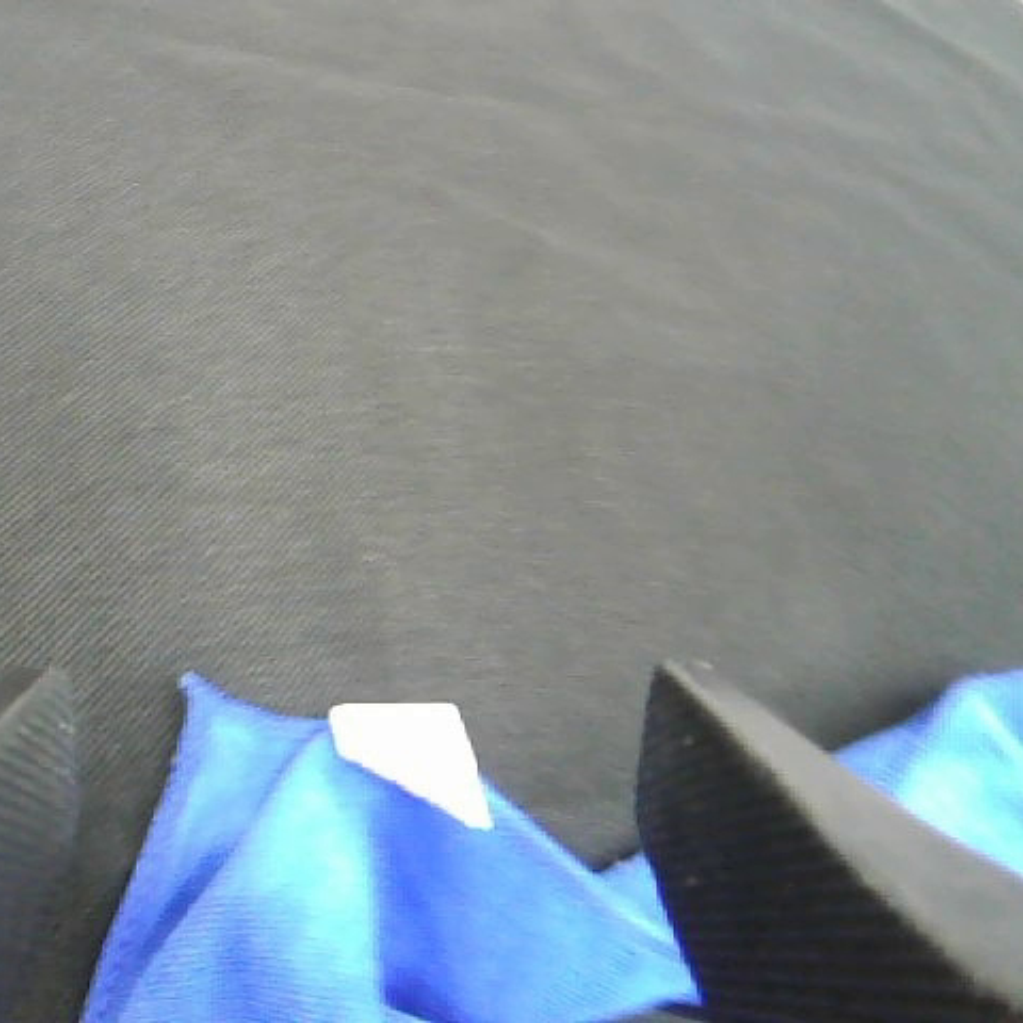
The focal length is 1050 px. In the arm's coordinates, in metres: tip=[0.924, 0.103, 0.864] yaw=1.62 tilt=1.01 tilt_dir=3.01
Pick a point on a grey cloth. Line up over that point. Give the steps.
Grey cloth: at (493, 356)
Spot straight below the gripper: (177, 950)
Offset right in the image ≈ 0.088 m
Offset up in the image ≈ 0.191 m
Image right, in the arm's axes = (cos(yaw), sin(yaw)) = (cos(1.62), sin(1.62)) = (-0.049, 0.999)
Image up, in the arm's axes = (-sin(yaw), cos(yaw)) = (-0.999, -0.049)
Move = offset right · image right + offset up · image up = 0.088 · (-0.049, 0.999) + 0.191 · (-0.999, -0.049) = (-0.195, 0.079) m
Target = tip + move = (0.924, 0.103) + (-0.195, 0.079) = (0.729, 0.182) m
Distance to move = √((-0.195)² + 0.079²) = 0.210 m
Lined up before the move (within 0.02 m)? 0.210 ≥ 0.02, so no
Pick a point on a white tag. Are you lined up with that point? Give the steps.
White tag: at (369, 740)
Spot straight below the gripper: (177, 950)
Offset right in the image ≈ 0.039 m
Offset up in the image ≈ 0.047 m
Image right, in the arm's axes = (cos(yaw), sin(yaw)) = (cos(1.62), sin(1.62)) = (-0.049, 0.999)
Image up, in the arm's axes = (-sin(yaw), cos(yaw)) = (-0.999, -0.049)
Move = offset right · image right + offset up · image up = 0.039 · (-0.049, 0.999) + 0.047 · (-0.999, -0.049) = (-0.049, 0.037) m
Target = tip + move = (0.924, 0.103) + (-0.049, 0.037) = (0.875, 0.140) m
Distance to move = √((-0.049)² + 0.037²) = 0.061 m
Lined up (within 0.02 m)? 0.061 ≥ 0.02, so no
